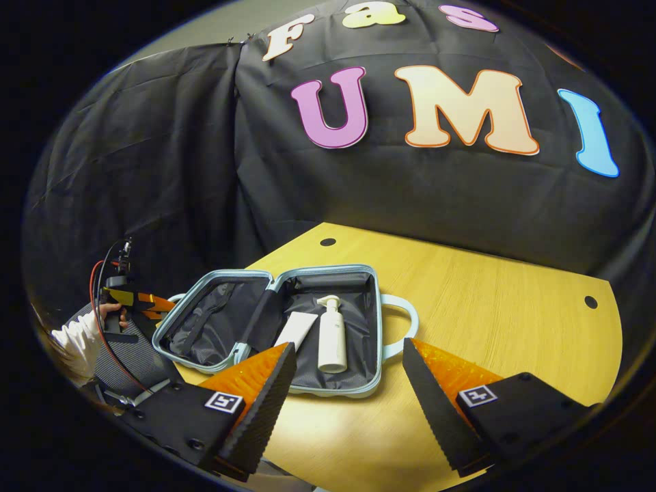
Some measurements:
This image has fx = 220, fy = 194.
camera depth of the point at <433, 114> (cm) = 43
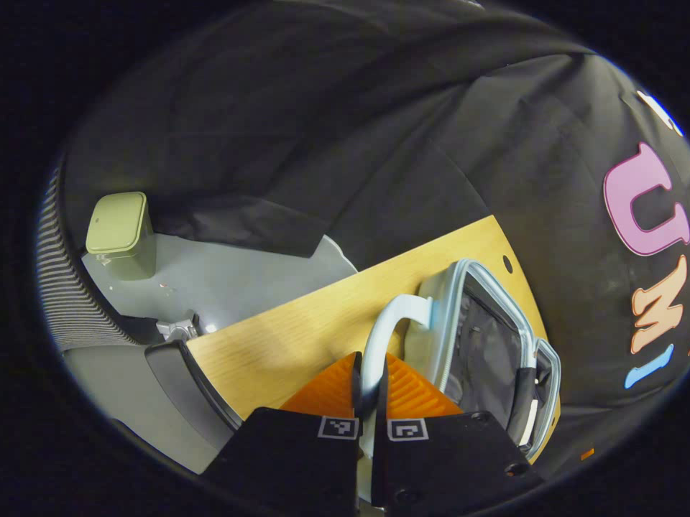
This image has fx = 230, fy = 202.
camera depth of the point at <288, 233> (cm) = 79
